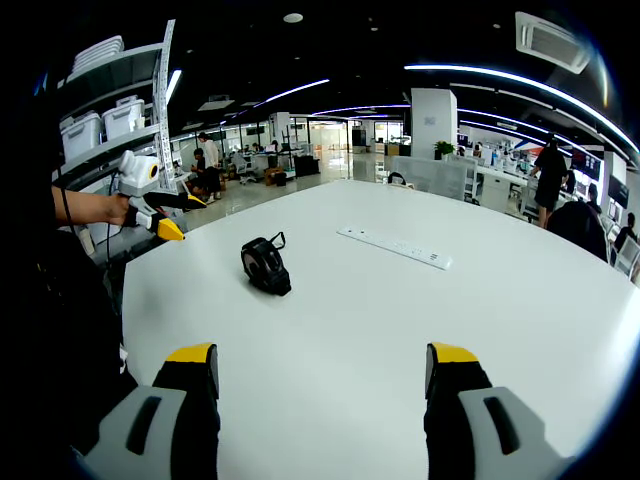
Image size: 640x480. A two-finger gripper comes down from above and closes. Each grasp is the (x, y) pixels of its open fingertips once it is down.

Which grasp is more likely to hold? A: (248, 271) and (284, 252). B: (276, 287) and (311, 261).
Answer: A

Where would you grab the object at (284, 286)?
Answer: [[238, 258], [284, 260]]

